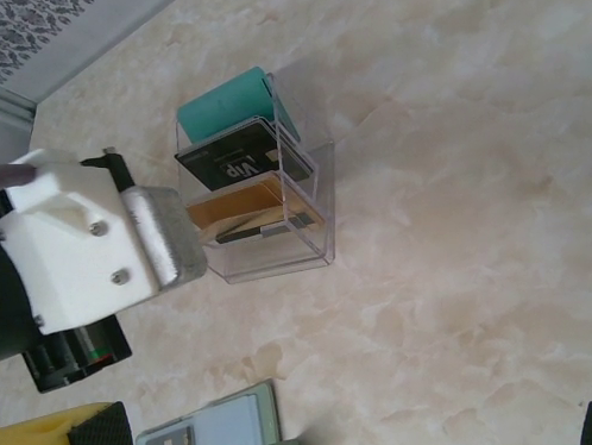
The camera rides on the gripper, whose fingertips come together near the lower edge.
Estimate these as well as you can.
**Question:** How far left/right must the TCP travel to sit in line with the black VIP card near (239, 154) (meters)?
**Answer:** Approximately 0.078 meters left.

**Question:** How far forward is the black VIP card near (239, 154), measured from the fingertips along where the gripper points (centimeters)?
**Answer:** 24.7 centimeters more.

